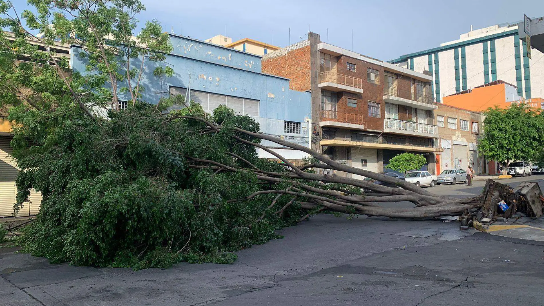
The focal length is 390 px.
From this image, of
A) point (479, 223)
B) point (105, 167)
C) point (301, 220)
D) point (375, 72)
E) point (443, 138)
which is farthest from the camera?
point (443, 138)

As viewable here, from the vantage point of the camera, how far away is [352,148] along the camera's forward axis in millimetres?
34625

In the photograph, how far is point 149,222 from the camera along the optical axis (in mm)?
7273

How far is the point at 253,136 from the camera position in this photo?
12.4m

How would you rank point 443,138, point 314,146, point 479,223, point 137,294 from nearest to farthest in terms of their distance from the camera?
point 137,294
point 479,223
point 314,146
point 443,138

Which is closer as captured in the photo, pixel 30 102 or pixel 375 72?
pixel 30 102

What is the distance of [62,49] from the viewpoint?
24531 mm

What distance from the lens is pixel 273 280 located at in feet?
21.0

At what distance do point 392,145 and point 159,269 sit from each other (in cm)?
3252

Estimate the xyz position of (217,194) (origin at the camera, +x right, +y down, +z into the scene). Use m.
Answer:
(-1.19, 0.89, 8.55)

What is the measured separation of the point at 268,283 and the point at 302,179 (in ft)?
22.7

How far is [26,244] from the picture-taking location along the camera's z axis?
29.5 ft

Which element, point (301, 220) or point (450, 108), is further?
point (450, 108)

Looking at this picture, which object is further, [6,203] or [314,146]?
[314,146]

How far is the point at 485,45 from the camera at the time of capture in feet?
246

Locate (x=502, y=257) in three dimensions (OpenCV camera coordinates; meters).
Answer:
(4.32, 1.96, 7.37)

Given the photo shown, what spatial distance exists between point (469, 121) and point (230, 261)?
4866 centimetres

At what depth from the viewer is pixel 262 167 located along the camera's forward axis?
1260 centimetres

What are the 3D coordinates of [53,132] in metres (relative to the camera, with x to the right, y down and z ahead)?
(-6.56, -0.62, 11.77)

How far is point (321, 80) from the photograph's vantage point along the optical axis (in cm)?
3247

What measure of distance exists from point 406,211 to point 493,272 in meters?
6.13

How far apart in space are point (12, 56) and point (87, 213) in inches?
374

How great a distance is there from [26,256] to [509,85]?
62778 mm
